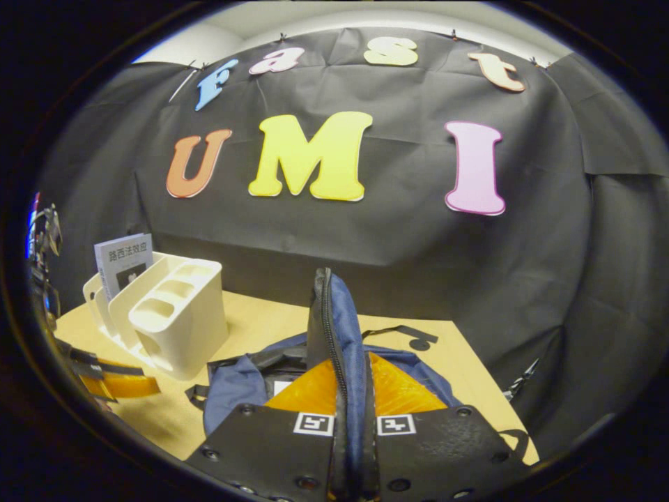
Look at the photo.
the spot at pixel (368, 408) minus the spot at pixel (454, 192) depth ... -43.7 cm
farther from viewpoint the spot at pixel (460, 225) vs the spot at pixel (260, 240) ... the spot at pixel (260, 240)
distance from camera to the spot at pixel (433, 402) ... 6.9 cm
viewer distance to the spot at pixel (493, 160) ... 45.5 cm
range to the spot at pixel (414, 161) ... 53.8 cm
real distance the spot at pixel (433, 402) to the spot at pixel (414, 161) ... 60.4 cm
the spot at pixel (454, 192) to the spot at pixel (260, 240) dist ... 55.8 cm
